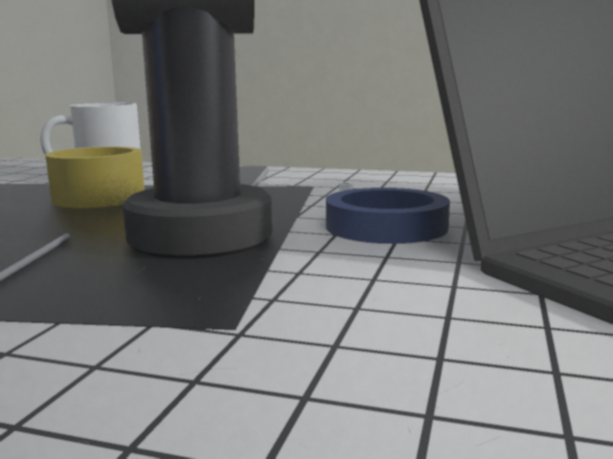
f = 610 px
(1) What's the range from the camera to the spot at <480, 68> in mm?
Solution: 407
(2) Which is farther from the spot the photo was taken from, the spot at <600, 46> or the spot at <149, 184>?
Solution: spot at <149, 184>
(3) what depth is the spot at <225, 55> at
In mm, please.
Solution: 421
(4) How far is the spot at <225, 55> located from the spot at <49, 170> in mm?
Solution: 267
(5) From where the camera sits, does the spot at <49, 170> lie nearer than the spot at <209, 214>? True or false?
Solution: False.
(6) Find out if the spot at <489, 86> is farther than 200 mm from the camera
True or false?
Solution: True.
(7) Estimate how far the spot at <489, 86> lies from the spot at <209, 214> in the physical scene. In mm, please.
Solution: 208
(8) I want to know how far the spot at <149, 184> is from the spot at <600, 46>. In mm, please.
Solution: 484
